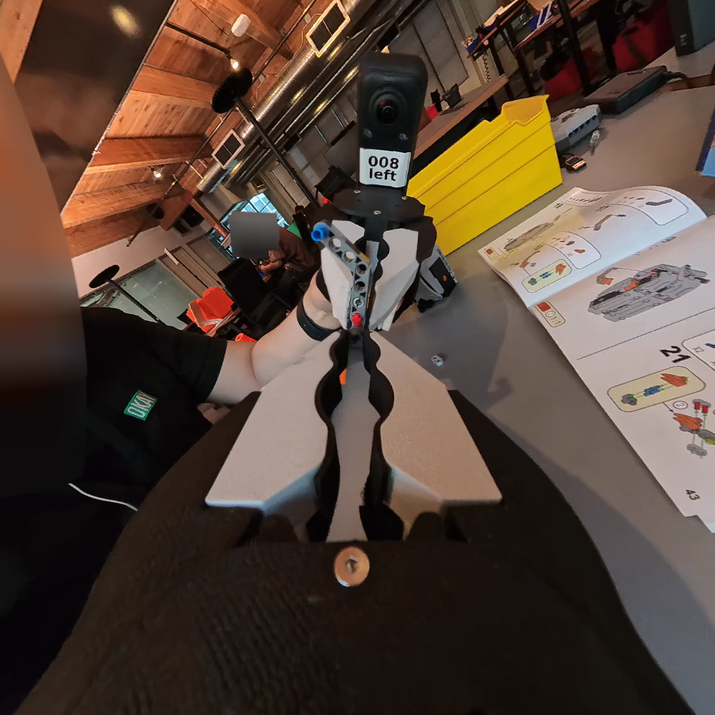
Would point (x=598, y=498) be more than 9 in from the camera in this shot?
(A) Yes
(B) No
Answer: B
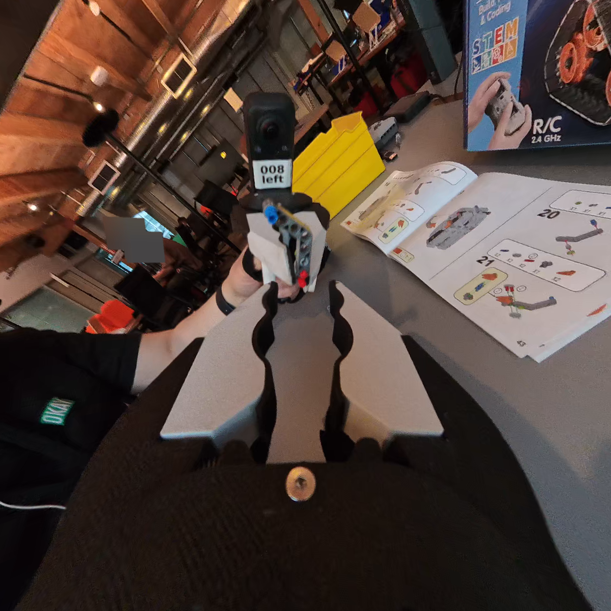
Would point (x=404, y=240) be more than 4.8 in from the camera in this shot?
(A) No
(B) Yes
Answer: B
